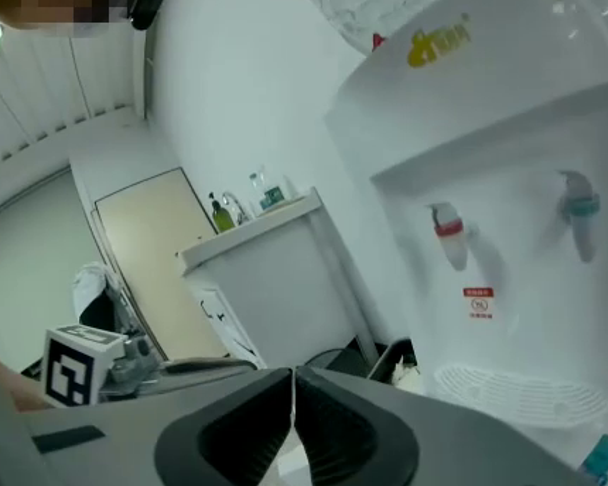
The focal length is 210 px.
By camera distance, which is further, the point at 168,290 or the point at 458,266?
the point at 168,290

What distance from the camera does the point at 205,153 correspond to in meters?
1.252

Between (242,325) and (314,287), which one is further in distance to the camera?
(314,287)

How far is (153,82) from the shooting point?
144.7cm

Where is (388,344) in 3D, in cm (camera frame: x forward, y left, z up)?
(80.0, -35.3, -41.5)

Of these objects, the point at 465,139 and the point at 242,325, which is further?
the point at 242,325

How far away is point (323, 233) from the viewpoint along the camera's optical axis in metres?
0.795

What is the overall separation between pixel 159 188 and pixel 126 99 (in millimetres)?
1147

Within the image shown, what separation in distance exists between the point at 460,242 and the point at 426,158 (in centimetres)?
8.2

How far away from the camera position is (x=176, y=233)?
1.541m

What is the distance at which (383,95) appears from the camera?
17.2 centimetres

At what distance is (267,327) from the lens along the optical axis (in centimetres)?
61.9

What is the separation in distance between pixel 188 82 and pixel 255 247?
1234mm

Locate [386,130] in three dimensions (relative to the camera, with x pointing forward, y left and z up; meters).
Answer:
(0.187, -0.079, 0.108)

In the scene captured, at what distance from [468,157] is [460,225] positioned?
6.2 centimetres

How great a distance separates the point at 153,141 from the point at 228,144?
1.327 metres

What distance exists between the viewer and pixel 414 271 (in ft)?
0.779

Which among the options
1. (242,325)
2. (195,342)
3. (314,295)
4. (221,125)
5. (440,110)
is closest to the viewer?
(440,110)

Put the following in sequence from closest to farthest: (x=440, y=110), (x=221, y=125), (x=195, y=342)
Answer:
(x=440, y=110) → (x=221, y=125) → (x=195, y=342)

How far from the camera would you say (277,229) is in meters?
0.690

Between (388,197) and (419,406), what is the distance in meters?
0.204

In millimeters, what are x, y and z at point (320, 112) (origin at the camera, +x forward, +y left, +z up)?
(613, -52, 406)

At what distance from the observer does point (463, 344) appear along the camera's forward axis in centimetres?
22.8
